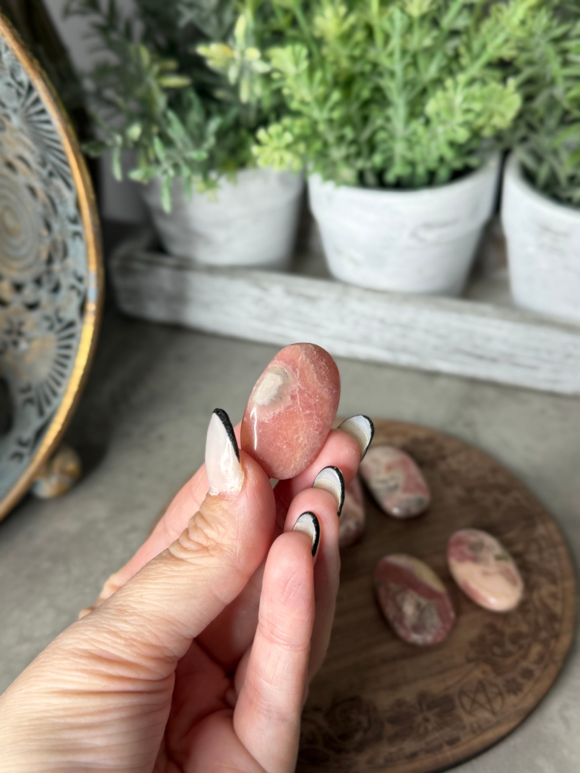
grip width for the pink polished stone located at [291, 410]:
1 inch
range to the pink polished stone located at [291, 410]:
13 inches
